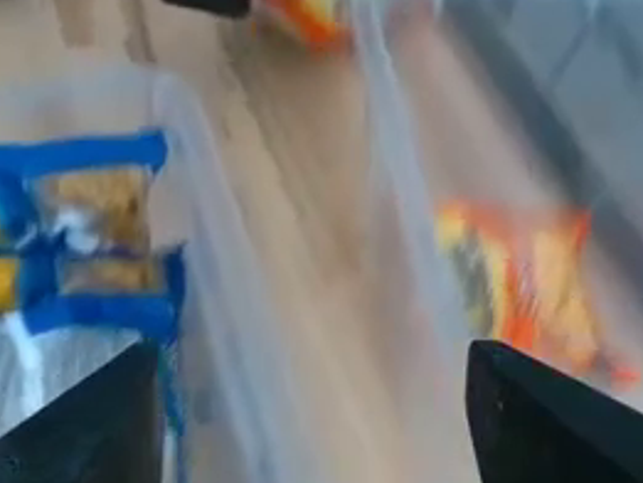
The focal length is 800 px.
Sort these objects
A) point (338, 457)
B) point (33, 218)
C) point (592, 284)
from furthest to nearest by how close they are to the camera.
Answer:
point (592, 284)
point (338, 457)
point (33, 218)

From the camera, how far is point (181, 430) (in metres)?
0.341

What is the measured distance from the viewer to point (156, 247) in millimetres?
342

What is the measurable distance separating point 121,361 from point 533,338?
1.197 feet

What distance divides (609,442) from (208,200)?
27.0 cm

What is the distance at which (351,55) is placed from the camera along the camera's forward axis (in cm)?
60.7

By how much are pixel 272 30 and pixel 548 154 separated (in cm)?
22.3

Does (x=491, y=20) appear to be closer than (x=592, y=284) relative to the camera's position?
Yes

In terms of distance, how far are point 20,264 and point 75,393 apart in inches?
10.23

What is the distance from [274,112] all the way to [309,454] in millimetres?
334

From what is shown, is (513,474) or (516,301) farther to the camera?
(516,301)

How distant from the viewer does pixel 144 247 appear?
34.0cm

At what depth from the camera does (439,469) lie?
0.421m

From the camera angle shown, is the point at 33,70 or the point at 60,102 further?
the point at 33,70

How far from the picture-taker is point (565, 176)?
1.803 feet

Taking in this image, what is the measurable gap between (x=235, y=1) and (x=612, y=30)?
0.212m

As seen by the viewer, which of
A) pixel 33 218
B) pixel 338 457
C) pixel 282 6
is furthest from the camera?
pixel 282 6

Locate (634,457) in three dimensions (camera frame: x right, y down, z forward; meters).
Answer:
(0.028, 0.020, 0.076)

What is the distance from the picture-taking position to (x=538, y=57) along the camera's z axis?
17.88 inches

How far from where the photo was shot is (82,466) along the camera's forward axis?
68mm

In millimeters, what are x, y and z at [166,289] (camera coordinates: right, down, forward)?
(-66, 20, 333)

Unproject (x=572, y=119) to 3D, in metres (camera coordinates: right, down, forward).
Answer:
(0.158, -0.078, 0.526)

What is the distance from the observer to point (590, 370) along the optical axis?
463 mm
